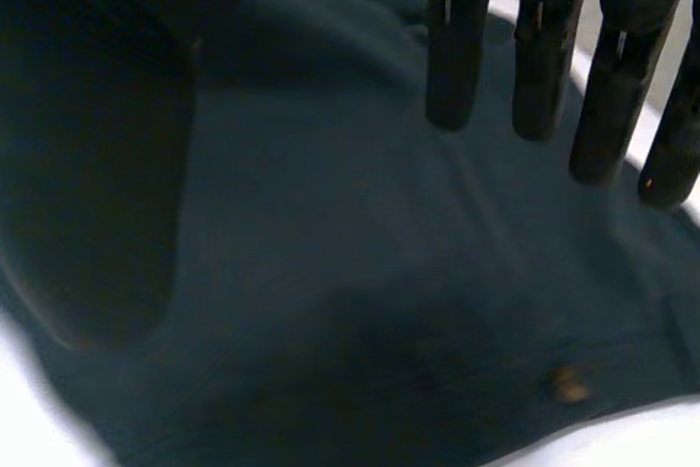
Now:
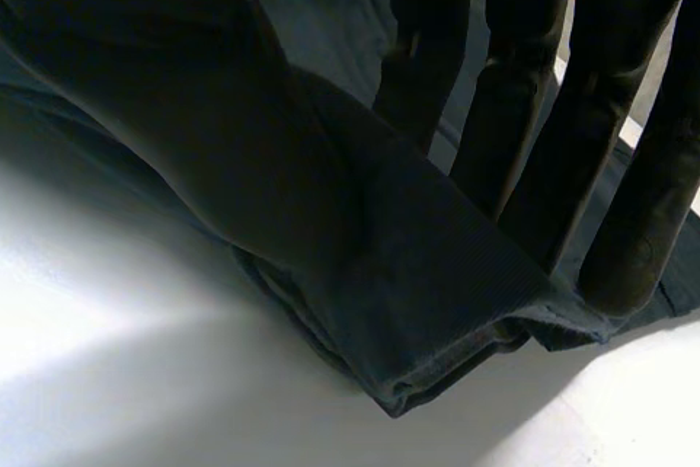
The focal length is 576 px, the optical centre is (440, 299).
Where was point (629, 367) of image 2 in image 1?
[656, 465]
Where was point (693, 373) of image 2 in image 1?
out of view
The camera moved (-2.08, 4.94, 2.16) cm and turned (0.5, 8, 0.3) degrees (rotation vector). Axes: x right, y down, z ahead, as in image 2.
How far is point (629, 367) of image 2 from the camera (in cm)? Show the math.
In image 1: (656, 465)
Lens distortion: small
Corrected for the turn = (656, 465) rotated by (-0.5, -8, -0.3) degrees = (570, 463)
Parallax in y = 463 - 367 = 96 px
Pixels from centre = 463 - 299 = 164 px
Depth = (focal length * move down - pixels from centre * move ahead) / parallax = (576 * 4.94 - 164 * 2.16) / 96 = (2845.44 - 354.24) / 96 = 2491.2 / 96 = 25.9 cm
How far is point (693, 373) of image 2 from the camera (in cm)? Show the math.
In image 1: out of view, so can't triangulate
Estimated depth ≈ 28.3 cm
